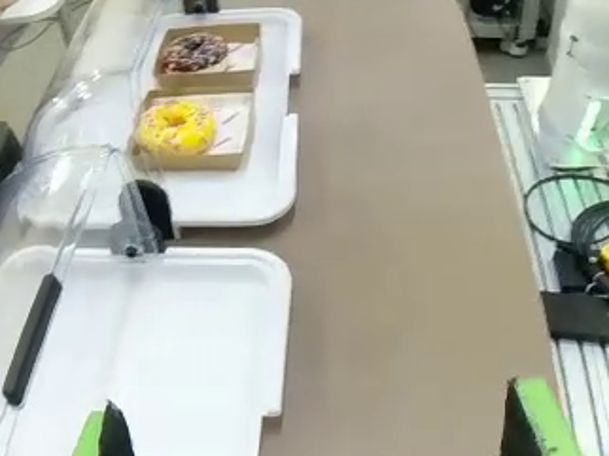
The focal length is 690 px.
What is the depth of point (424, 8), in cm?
103.7
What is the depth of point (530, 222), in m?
0.890
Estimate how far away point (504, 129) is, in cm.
105.3
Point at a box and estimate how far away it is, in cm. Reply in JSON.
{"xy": [235, 72], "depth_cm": 88.9}
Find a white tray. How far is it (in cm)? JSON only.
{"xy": [176, 335], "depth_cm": 61.7}
